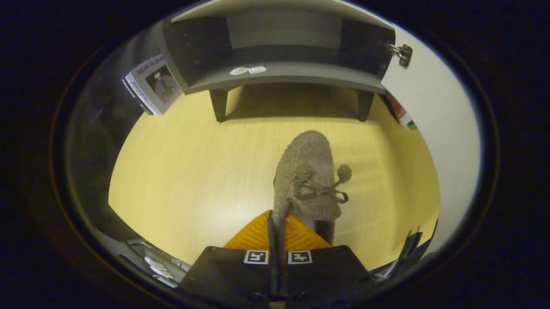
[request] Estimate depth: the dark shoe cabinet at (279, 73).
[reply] 6.4 inches
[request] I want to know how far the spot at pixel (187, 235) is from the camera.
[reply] 6.8 inches
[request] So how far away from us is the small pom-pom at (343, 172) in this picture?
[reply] 8.6 inches
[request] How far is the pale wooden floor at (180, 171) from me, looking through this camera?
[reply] 8.9 inches
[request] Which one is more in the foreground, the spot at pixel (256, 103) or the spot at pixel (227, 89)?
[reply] The spot at pixel (227, 89)
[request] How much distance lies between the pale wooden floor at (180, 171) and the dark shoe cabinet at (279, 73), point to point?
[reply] 10.3 inches
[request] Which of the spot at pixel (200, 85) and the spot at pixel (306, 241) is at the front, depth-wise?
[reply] The spot at pixel (306, 241)
